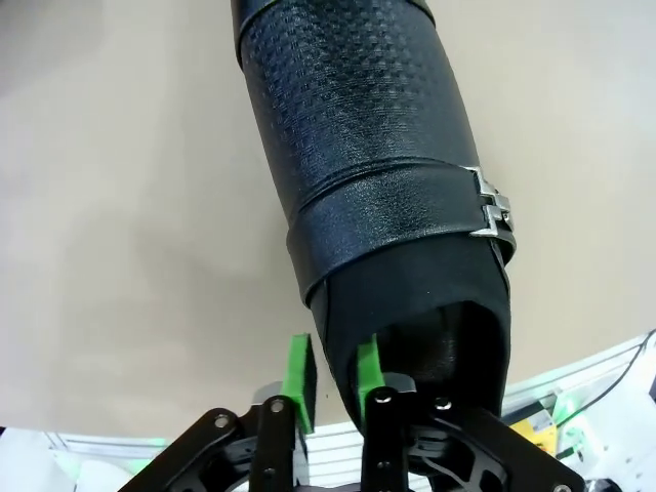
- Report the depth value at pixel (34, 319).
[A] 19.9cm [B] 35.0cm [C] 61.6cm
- A
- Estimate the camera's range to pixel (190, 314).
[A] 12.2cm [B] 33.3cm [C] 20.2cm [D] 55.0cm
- C
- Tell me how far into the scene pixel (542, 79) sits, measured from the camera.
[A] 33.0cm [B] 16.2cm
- B
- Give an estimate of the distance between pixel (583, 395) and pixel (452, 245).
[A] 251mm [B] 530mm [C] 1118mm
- B
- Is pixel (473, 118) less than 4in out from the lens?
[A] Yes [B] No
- B
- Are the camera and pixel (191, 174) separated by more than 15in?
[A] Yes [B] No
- B
